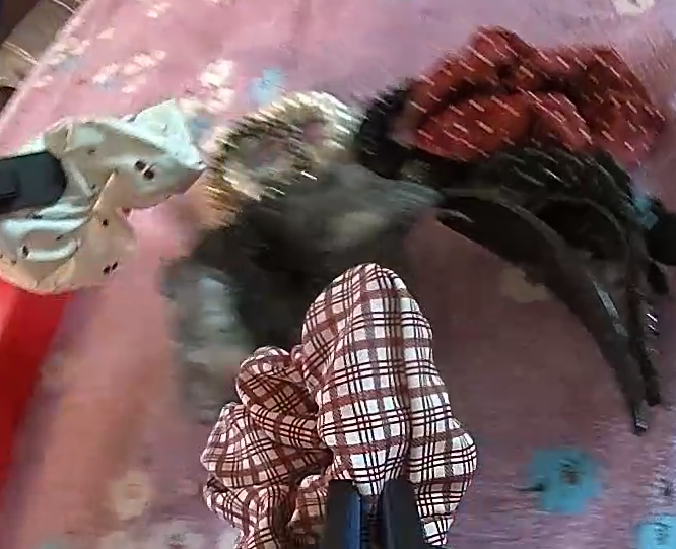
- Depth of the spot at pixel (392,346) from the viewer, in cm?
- 12.9 cm
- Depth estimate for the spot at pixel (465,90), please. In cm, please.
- 22.2 cm
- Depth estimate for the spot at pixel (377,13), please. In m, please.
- 0.357 m
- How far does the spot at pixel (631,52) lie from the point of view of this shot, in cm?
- 25.0 cm
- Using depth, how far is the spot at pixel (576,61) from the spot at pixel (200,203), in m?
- 0.200 m
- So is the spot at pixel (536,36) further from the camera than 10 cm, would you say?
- yes
